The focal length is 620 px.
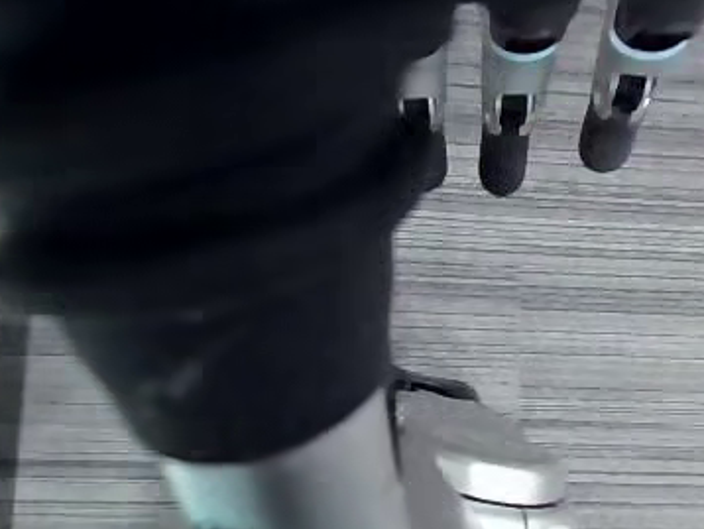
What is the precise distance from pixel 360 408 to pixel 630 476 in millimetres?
589

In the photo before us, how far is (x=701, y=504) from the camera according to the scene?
57.7 cm

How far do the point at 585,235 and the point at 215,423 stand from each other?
576 mm

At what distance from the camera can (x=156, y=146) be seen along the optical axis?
0.223 ft

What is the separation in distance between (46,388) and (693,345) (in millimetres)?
620

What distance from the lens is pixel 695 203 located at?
0.609 metres

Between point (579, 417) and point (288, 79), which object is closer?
point (288, 79)

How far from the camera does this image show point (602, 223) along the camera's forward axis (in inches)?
23.67

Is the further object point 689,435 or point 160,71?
point 689,435

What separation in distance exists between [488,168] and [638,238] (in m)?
0.475

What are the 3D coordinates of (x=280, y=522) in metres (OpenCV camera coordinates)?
(-0.011, 0.039, 0.093)

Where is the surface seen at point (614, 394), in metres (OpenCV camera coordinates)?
(0.260, 0.128, 0.587)

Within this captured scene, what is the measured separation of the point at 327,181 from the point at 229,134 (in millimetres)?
12

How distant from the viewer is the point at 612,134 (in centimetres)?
16.3

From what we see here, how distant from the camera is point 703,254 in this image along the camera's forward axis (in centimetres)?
60.3

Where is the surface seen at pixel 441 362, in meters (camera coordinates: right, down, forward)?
(0.085, 0.094, 0.580)

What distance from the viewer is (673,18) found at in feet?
0.320

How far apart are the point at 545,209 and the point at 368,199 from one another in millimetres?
564

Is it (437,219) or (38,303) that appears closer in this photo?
(38,303)

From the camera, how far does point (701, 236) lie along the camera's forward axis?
60.4cm

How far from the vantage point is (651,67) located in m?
0.133
